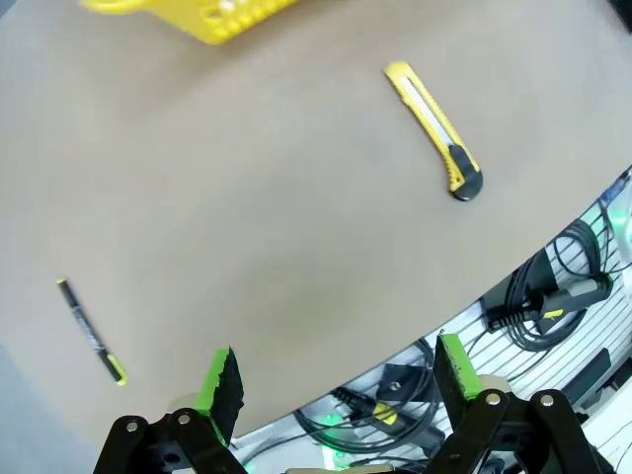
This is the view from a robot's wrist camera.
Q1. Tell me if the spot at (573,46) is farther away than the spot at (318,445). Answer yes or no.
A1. no

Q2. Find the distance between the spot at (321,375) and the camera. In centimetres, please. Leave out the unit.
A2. 34.8

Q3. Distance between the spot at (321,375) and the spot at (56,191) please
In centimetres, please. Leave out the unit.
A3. 33.4

